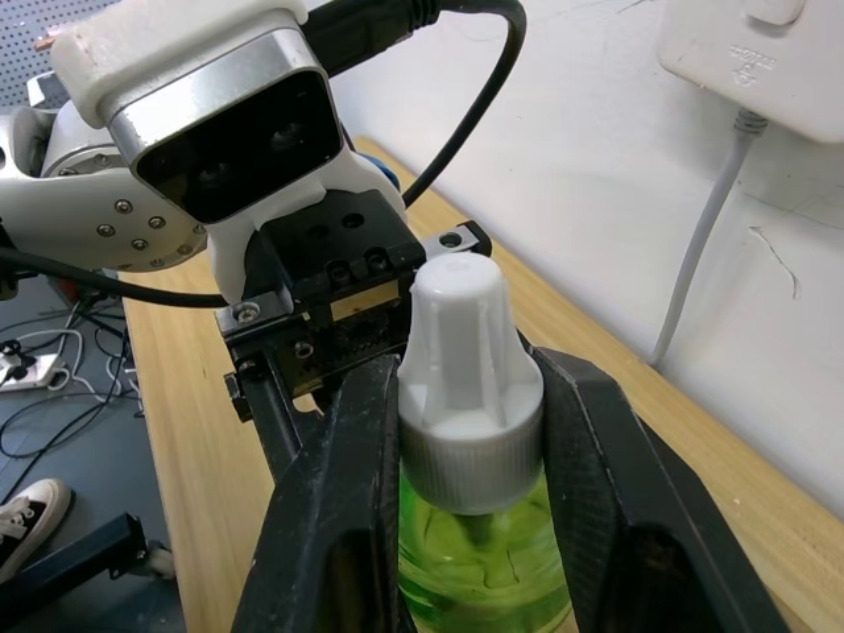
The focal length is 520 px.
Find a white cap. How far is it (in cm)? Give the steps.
Location: (470, 383)
Opposite edges: (470, 253), (470, 514)
Size in pixels = 514 - 253 = 261 px
Physical size ~ 4.5 cm
Depth = focal length * physical size / size in pixels = 520 * 4.5 / 261 = 9.0 cm
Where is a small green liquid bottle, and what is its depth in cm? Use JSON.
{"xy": [476, 574], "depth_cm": 9.8}
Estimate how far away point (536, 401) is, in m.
0.09
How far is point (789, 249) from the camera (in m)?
0.23
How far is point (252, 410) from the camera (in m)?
0.12
